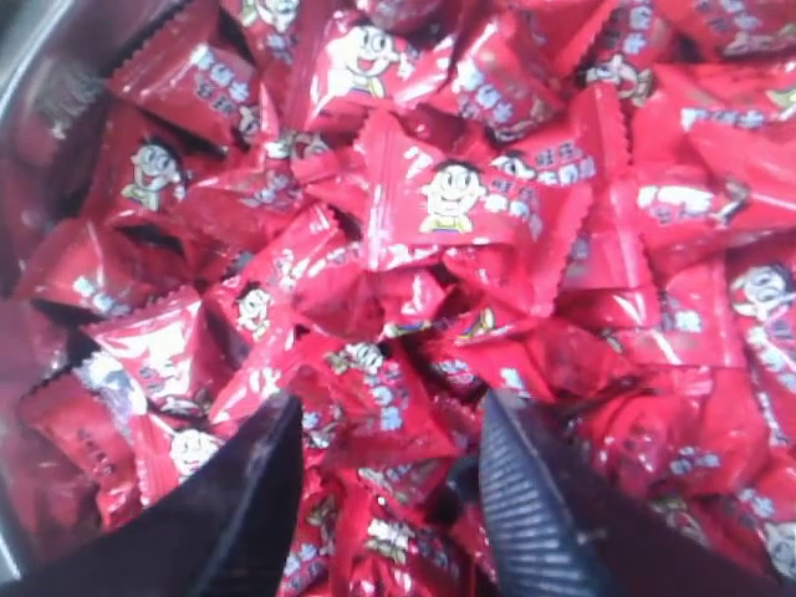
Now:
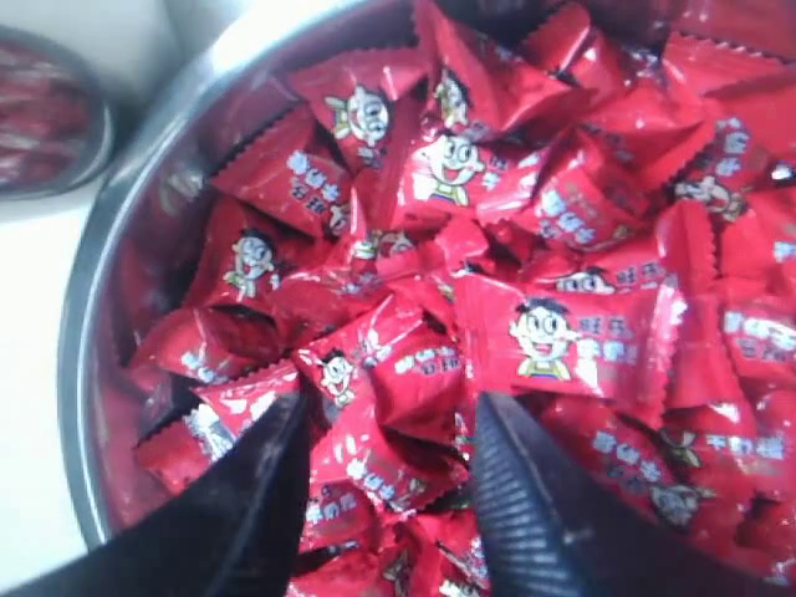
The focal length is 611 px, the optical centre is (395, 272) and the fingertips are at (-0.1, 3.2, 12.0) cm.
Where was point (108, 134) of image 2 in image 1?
out of view
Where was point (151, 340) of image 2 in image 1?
[37, 263]
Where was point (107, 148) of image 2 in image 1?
out of view
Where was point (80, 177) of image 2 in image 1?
out of view
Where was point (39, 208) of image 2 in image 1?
out of view
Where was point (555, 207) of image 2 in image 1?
[472, 80]
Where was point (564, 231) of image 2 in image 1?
[482, 108]
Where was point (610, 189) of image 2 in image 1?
[525, 60]
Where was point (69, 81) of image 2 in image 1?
out of view
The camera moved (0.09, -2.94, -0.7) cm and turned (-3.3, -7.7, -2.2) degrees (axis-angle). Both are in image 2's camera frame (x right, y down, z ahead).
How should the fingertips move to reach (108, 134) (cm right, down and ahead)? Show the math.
Match in image 1: out of view, so can't triangulate
Depth by eye ~ 13.3 cm
Right of the camera = (x - centre x) * depth / focal length = (108 - 395) * 13.3 / 611 = -6.2 cm
Down from the camera = (y - centre y) * depth / focal length = (134 - 272) * 13.3 / 611 = -3.0 cm
Offset = (right, down, depth) - fingertips = (-6.2, -3.0, 13.3) - (-0.1, 3.2, 12.0) = (-6.1, -6.2, 1.3) cm
Between the fingers? no
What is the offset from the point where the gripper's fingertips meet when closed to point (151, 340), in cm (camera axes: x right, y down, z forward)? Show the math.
Match in image 1: (37, 263)
Lens distortion: small
Without the rotation = (37, 263) rotated by (3.3, 7.7, 2.2) degrees = (140, 218)
Disparity in y = 218 - 340 = -122 px
Pixels from centre = 218 - 272 = -54 px
Depth = (focal length * move down - pixels from centre * move ahead) / disparity = (611 * (-2.94) - (-54) * (-0.7)) / (-122) = (-1796.34 - 37.8) / (-122) = -1834.14 / (-122) = 15.0 cm
Right of the camera = (x - centre x) * depth / focal length = (151 - 395) * 15.0 / 611 = -6.0 cm
Down from the camera = (y - centre y) * depth / focal length = (340 - 272) * 15.0 / 611 = 1.7 cm
Offset = (right, down, depth) - fingertips = (-6.0, 1.7, 15.0) - (-0.1, 3.2, 12.0) = (-5.9, -1.5, 3.0) cm
Between the fingers? no
